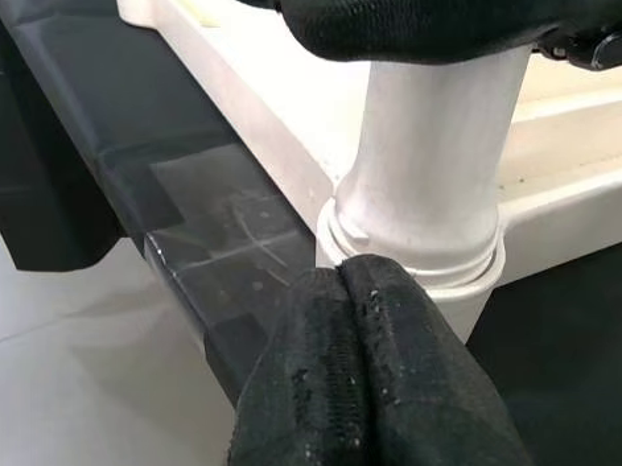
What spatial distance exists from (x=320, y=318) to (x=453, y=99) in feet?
0.190

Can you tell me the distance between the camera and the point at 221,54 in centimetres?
25.3

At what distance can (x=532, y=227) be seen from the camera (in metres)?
0.174

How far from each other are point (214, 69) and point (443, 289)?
17.3 centimetres

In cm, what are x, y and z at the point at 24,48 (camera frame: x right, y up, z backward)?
(-17.0, 11.0, -31.9)

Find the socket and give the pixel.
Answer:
(453, 310)

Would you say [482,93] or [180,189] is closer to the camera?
[482,93]

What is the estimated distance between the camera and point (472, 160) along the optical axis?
12.0 cm

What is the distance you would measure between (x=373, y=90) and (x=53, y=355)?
0.898 meters

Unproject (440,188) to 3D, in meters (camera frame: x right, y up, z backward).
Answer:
(0.030, 0.010, -0.125)

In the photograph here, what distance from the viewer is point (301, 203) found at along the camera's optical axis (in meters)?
0.199

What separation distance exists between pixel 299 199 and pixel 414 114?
92mm

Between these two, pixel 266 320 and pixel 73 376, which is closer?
pixel 266 320

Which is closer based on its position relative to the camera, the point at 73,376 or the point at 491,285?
the point at 491,285

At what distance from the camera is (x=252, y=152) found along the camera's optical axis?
23.3 cm

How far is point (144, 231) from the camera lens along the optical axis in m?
0.194

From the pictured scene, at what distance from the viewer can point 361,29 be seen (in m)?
0.071

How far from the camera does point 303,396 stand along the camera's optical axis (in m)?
0.061
